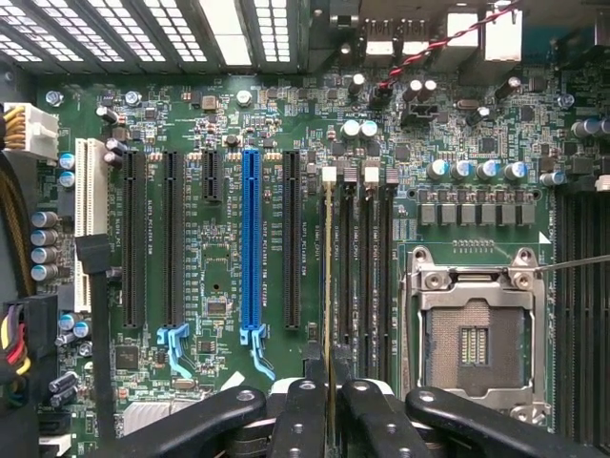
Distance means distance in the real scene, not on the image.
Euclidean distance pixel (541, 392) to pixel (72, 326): 24.7 cm
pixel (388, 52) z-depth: 18.4 cm
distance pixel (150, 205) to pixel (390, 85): 13.7 cm
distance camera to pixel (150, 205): 19.8 cm
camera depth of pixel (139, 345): 19.8 cm
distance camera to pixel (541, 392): 19.6 cm
